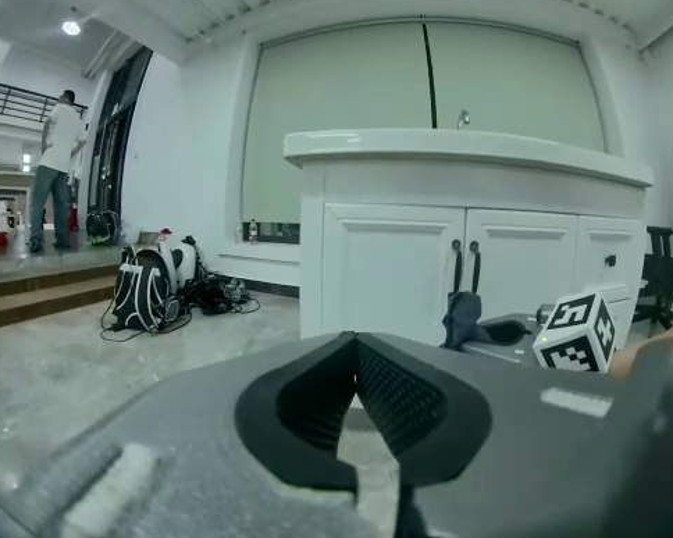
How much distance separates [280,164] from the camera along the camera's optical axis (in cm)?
160.8

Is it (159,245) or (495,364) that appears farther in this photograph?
(159,245)

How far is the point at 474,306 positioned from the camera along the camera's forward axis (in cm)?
25.4

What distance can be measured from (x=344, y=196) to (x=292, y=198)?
1371mm

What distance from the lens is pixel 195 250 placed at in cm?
162.8

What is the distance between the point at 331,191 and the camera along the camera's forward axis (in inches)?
15.62

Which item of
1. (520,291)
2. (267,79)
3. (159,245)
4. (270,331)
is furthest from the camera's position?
(267,79)

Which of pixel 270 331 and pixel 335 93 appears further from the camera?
pixel 335 93

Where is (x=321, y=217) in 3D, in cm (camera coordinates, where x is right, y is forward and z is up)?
(-3.0, 41.1, 10.3)

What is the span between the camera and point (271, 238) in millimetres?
1767

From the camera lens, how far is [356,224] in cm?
40.1

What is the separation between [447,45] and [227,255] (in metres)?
2.660

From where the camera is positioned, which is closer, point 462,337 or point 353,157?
point 462,337

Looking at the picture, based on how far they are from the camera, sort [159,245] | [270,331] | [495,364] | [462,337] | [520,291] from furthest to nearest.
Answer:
[159,245], [270,331], [520,291], [462,337], [495,364]

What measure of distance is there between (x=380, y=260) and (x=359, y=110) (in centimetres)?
153.0

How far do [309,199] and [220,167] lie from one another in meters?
1.719

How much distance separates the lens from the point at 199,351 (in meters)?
0.881

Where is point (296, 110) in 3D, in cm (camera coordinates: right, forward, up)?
(-36.5, 146.7, 134.5)

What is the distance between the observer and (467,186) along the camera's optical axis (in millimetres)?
337

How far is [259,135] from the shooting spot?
1609 millimetres

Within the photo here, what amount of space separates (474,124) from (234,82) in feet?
7.155

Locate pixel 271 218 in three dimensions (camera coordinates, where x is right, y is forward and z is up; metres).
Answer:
(-0.561, 1.730, 0.420)

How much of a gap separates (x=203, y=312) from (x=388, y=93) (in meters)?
2.083
